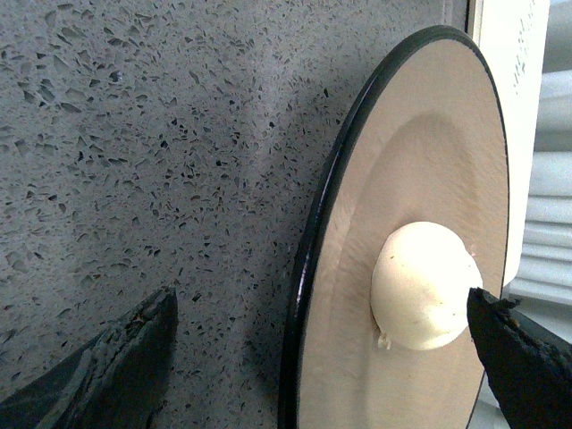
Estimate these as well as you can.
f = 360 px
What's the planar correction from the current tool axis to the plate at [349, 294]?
right: 1.9 cm and down: 3.2 cm
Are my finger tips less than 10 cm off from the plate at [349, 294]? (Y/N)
Y
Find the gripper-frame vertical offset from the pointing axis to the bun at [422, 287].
down: 2.5 cm
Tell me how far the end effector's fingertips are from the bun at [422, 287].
approximately 6.2 cm
